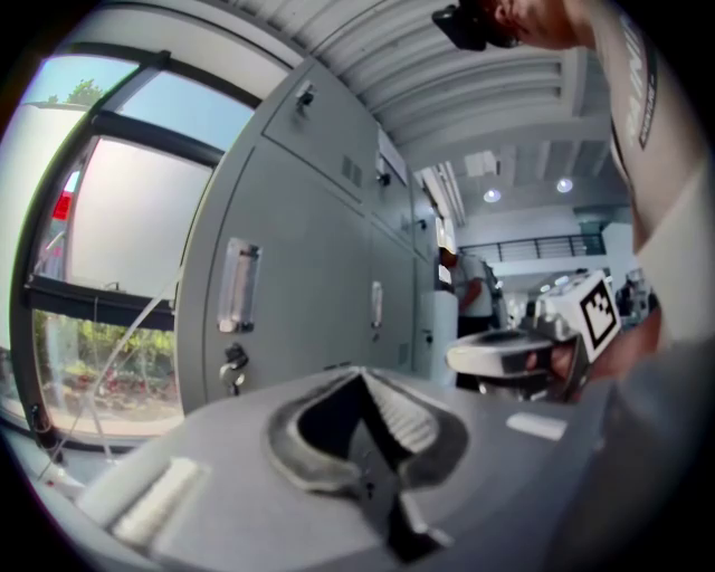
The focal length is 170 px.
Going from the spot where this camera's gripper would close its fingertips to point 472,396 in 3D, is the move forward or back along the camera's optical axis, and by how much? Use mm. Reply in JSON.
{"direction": "back", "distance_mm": 56}

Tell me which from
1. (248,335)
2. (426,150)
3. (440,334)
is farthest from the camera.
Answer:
(426,150)

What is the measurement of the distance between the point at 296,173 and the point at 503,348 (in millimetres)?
355

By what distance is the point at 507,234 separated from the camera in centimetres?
458.1

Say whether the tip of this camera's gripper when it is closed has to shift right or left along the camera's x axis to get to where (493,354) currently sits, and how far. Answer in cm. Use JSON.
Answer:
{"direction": "right", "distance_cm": 11.1}

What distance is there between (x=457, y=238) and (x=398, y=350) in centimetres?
671.9

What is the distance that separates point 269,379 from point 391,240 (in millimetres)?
443

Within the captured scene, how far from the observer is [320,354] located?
258 mm

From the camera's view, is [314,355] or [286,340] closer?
[286,340]

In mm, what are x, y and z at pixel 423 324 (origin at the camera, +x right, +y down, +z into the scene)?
(270, 163, 665)

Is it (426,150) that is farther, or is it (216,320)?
(426,150)

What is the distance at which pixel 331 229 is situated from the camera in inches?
11.59

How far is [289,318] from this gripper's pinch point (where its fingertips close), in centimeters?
15.3

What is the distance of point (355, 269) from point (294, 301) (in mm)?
153

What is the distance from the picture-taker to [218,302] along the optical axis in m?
0.152

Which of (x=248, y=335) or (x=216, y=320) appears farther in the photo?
(x=248, y=335)

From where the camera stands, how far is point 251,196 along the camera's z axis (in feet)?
0.598

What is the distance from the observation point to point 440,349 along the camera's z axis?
2.745 ft

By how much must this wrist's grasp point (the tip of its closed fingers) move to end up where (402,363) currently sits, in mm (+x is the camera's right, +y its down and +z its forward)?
(131, 197, 390)

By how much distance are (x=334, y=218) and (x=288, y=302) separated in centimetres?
17.7

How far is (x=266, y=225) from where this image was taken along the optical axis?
0.657ft

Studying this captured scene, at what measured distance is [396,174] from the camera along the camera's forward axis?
56.4 cm

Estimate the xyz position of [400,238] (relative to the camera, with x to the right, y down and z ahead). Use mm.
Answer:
(136, -156, 534)

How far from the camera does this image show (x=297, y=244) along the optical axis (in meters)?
0.238

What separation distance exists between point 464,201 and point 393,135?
5.446 meters

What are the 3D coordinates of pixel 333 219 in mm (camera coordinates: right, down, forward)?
(-48, -124, 300)

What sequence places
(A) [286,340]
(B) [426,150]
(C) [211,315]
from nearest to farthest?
(C) [211,315] → (A) [286,340] → (B) [426,150]
